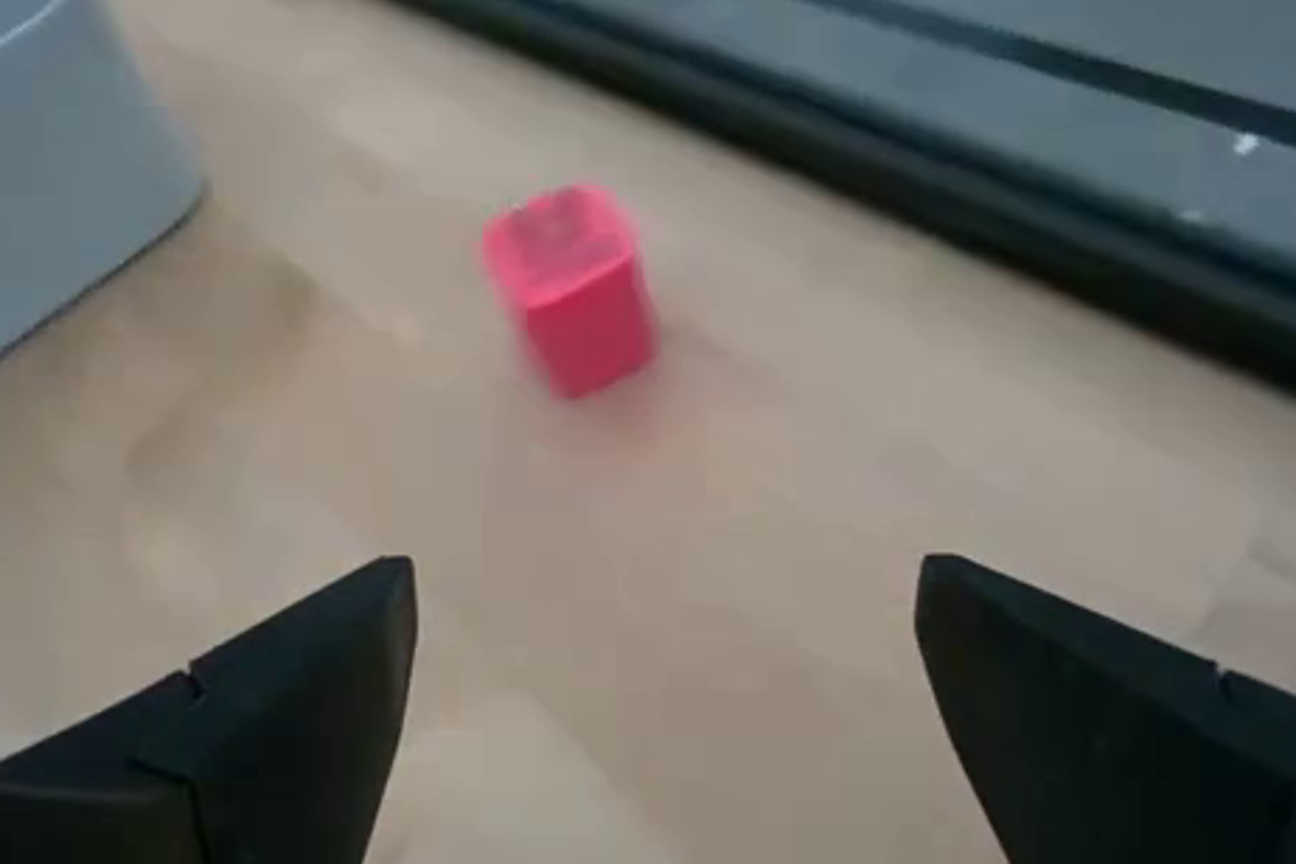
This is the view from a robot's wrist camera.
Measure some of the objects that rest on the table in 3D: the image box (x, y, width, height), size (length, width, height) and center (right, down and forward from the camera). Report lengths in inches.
pink block: [482, 185, 174, 213]; [1.4, 1.4, 1.5]; [-0.7, -1.3, 9.2] in

